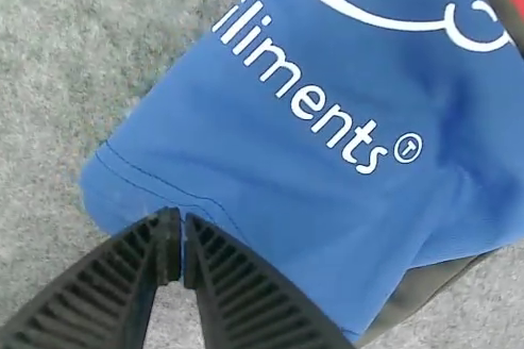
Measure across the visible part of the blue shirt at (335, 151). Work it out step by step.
True size ≈ 13.6 cm
Edge pixels: (219, 21), (435, 262)
Size in the image = √((435 - 219)² + (262 - 21)²) = 324 px
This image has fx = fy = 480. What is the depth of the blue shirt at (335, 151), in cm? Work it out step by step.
Depth = focal length · true size / size in the image = 480 · 13.6 / 324 = 20.1 cm
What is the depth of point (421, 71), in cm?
17.6
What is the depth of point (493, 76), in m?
0.17
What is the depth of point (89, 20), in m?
0.23
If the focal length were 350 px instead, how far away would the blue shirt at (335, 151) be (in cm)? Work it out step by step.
Depth = focal length · true size / size in the image = 350 · 13.6 / 324 = 14.7 cm
